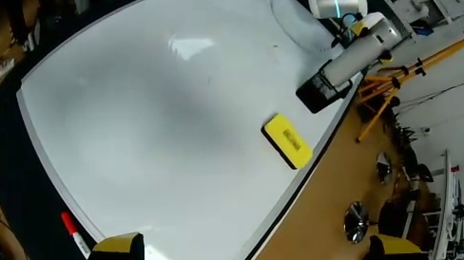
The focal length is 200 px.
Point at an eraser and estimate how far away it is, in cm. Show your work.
Pixel: (287, 139)
Edge pixels: (269, 119), (306, 164)
Apparent size = sqrt((306 - 269)**2 + (164 - 119)**2) = 58 px
Physical size ~ 11.3 cm
Depth = focal length * physical size / apparent size = 200 * 11.3 / 58 = 39.0 cm
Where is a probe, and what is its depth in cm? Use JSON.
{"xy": [358, 60], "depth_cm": 30.2}
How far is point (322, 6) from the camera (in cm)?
37.9
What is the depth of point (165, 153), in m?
0.301
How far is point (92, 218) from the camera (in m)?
0.220
